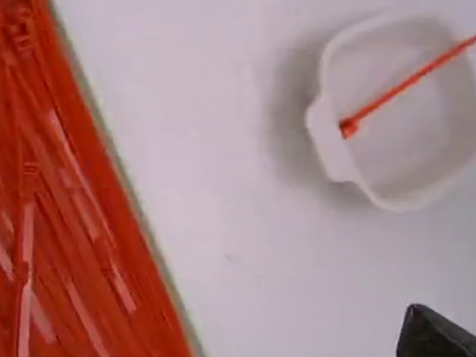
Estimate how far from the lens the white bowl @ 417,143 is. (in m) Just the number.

0.424

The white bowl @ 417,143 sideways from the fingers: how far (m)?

0.200 to the right

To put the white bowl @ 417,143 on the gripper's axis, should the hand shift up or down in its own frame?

down

